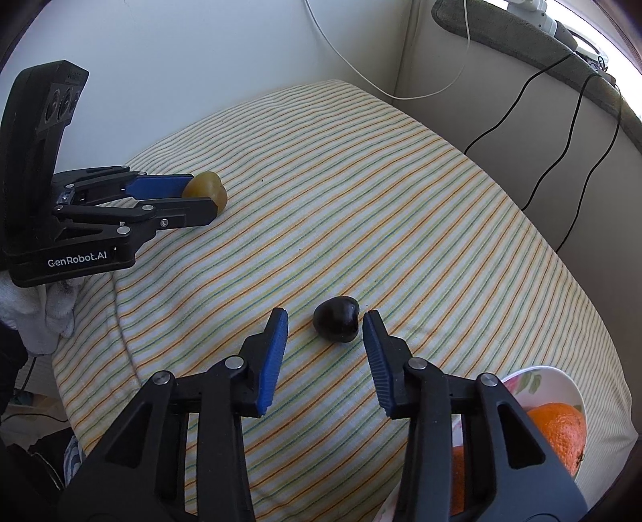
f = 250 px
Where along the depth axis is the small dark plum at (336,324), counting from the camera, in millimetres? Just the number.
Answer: 119
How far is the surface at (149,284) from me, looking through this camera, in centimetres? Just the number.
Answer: 14
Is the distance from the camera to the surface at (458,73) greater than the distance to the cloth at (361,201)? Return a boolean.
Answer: True
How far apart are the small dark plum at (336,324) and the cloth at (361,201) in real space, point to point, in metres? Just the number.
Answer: 0.10
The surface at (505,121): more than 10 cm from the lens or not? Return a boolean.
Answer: True
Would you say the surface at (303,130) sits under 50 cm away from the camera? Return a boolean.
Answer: True
